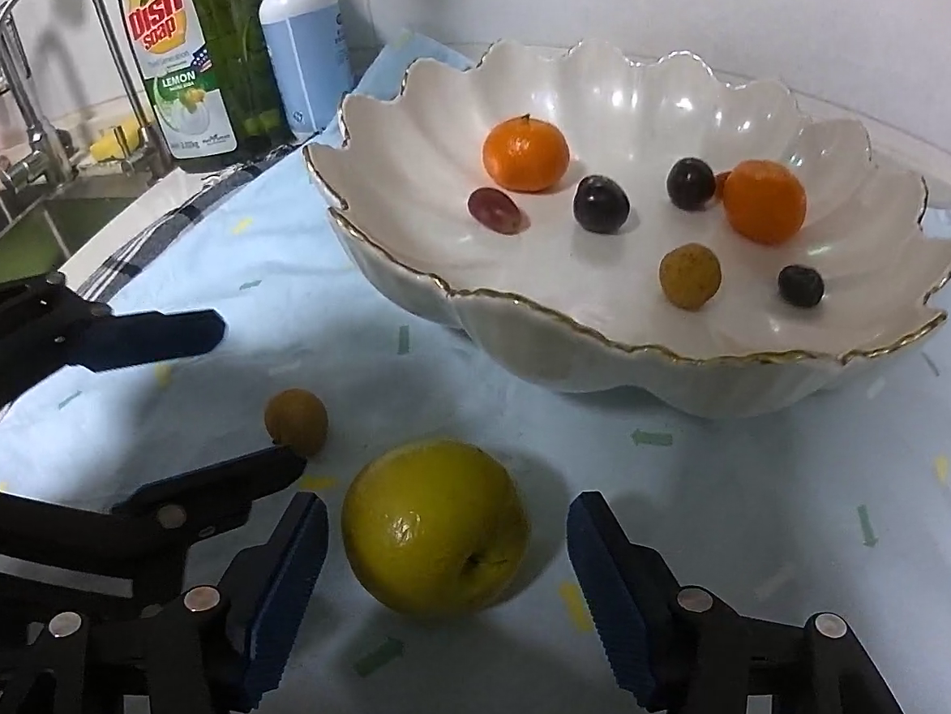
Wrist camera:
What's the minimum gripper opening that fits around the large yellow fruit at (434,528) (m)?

My estimate is 0.045 m.

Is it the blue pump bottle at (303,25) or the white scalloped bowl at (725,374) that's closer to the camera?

The white scalloped bowl is closer.

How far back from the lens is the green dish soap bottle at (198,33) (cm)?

26.8 cm or so.

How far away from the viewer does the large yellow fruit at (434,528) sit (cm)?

Its depth is about 10.6 cm.

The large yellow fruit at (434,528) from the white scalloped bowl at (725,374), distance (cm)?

I get 7.3 cm.

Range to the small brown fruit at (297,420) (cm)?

Somewhere near 16.2 cm.

